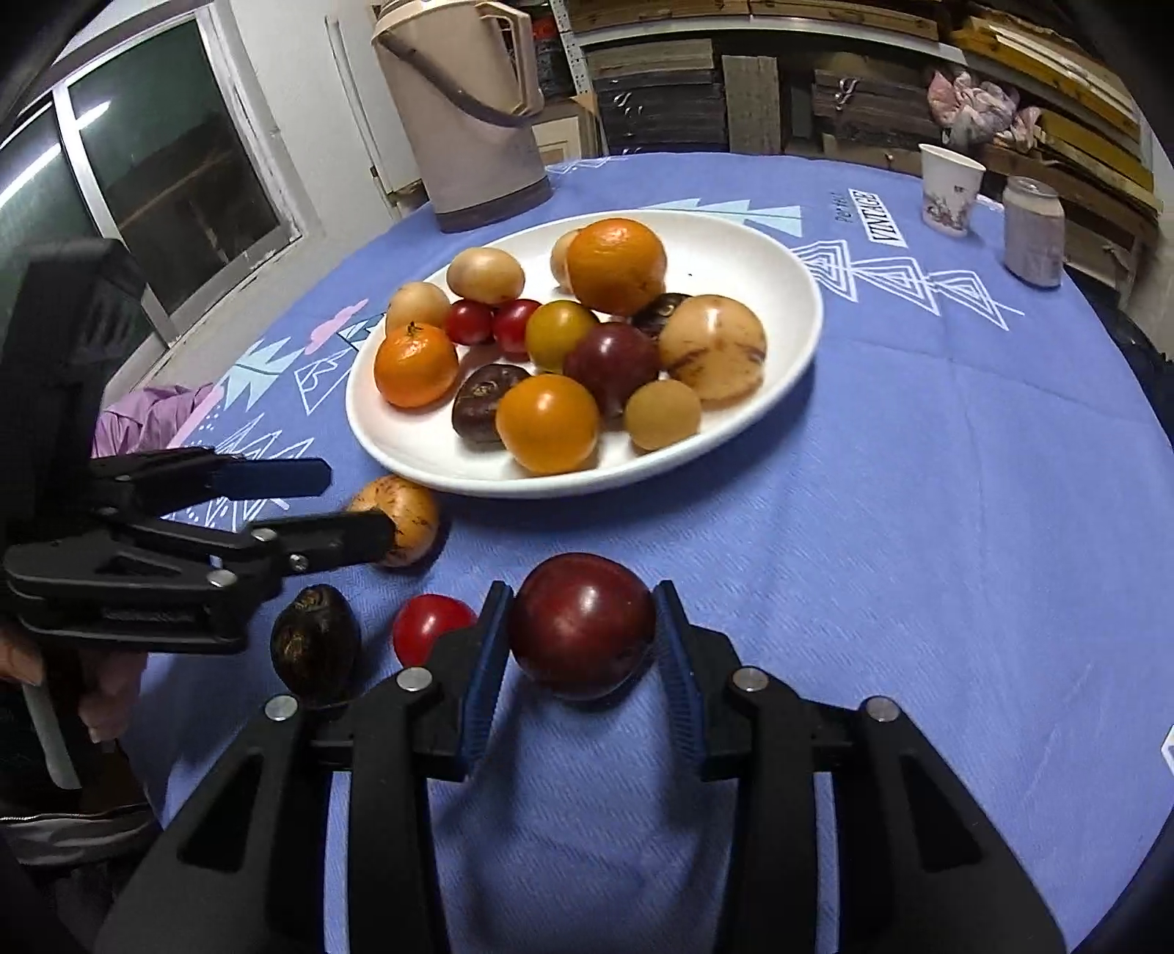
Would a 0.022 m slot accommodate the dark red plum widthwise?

no

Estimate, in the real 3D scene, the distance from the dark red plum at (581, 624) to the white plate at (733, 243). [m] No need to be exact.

roughly 0.25 m

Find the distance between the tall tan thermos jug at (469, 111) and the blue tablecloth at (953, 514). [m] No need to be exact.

roughly 0.53 m

